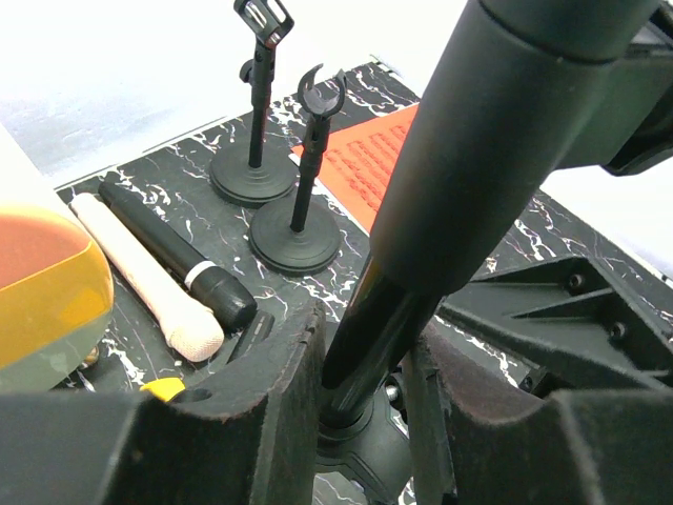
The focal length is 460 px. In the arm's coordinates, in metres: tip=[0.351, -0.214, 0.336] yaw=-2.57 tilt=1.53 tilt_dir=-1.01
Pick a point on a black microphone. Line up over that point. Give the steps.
Black microphone: pixel (212, 284)
Spot straight below the gripper: (262, 490)
Gap right in the picture ~ -0.078 m
Gap up in the picture ~ 0.176 m
Picture right, in the arm's axes = (cos(yaw), sin(yaw)) = (cos(-2.57), sin(-2.57)) = (-0.841, -0.541)
Picture up, in the arm's axes = (-sin(yaw), cos(yaw)) = (0.541, -0.841)
Move = gap right * picture right + gap up * picture up = -0.078 * (-0.841, -0.541) + 0.176 * (0.541, -0.841) = (0.161, -0.106) m
Target = tip + move = (0.351, -0.214) + (0.161, -0.106) = (0.512, -0.320) m
Distance to move = sqrt(0.161**2 + (-0.106)**2) = 0.193 m
Already lined up (within 0.02 m)? 0.193 >= 0.02, so no
